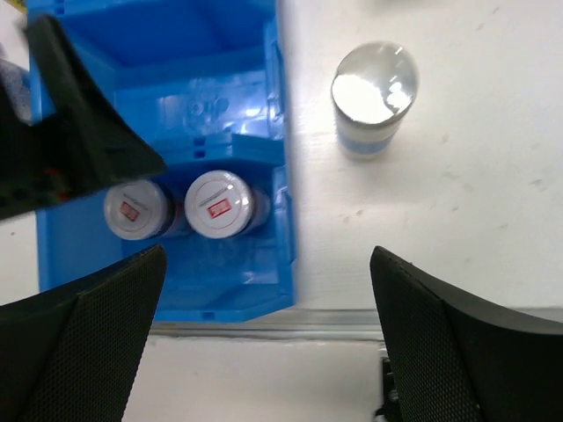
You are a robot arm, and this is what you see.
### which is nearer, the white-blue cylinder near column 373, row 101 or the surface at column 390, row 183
white-blue cylinder near column 373, row 101

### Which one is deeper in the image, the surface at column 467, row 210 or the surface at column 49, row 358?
surface at column 467, row 210

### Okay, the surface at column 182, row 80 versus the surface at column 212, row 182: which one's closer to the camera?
surface at column 212, row 182

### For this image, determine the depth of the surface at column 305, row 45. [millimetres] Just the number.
396

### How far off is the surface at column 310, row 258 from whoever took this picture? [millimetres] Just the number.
393

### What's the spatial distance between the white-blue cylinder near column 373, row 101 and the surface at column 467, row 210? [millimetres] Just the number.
199

